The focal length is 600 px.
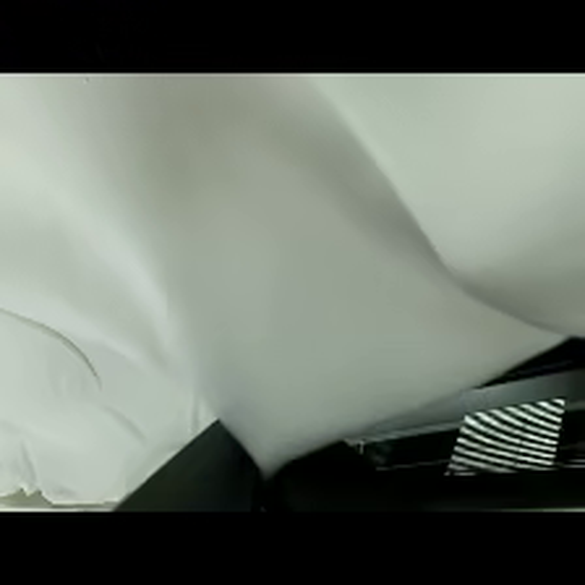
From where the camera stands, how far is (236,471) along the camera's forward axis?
0.470 feet

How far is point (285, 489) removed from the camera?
13.4cm
